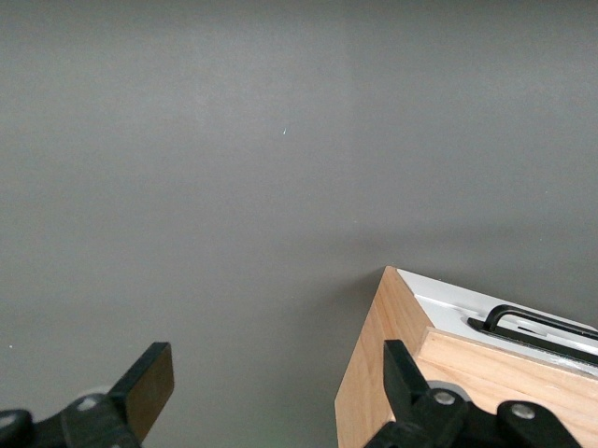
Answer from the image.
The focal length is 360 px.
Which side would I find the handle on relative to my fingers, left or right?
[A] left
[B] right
[B] right
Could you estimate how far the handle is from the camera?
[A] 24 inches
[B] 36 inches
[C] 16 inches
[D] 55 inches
[C] 16 inches
